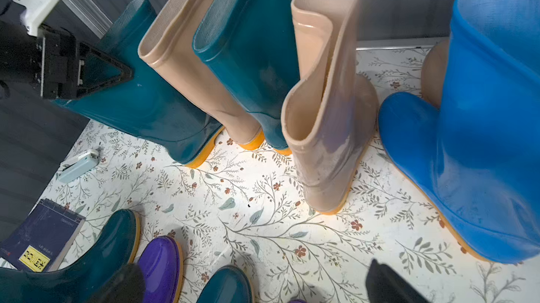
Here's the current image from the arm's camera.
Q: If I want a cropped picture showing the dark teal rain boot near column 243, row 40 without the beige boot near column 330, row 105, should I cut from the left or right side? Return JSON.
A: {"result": "right"}
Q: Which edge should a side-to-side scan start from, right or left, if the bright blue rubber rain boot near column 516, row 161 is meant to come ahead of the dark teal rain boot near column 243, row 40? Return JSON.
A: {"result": "right"}
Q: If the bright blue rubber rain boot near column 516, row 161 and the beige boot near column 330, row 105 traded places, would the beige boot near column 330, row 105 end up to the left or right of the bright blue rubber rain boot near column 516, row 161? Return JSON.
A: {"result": "right"}
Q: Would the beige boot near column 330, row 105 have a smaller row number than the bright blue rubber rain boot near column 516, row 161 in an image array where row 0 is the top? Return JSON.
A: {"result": "yes"}
